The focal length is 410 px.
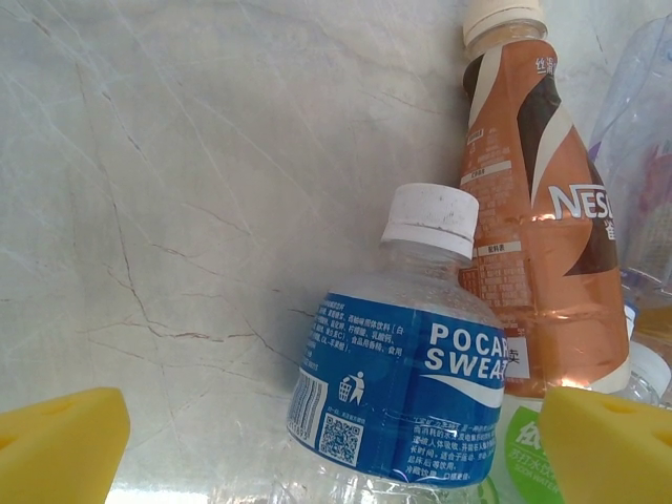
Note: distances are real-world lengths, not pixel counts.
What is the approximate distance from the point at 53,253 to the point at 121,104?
0.164ft

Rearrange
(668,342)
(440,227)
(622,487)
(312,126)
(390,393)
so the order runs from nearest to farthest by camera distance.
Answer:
(622,487) < (390,393) < (440,227) < (312,126) < (668,342)

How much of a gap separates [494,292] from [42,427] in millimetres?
136

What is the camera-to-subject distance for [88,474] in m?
0.079

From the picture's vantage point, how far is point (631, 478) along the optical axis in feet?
0.221

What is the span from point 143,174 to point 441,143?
0.414ft

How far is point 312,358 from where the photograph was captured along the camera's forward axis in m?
0.127

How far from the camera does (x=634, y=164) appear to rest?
23.9cm

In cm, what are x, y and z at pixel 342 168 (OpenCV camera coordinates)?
(0.5, -3.4, 16.4)

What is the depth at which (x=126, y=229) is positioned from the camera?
0.130 metres

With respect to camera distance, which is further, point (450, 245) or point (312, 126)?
point (312, 126)

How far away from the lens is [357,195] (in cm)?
16.8

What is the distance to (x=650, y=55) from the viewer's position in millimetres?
249

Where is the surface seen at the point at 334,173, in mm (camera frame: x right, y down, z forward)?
(2, -31, 163)

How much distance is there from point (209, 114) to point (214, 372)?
3.49 inches

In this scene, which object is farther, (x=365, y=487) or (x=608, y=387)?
(x=365, y=487)

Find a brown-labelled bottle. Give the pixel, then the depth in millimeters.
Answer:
(536, 232), 144 millimeters

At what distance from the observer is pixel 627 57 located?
24.2 centimetres
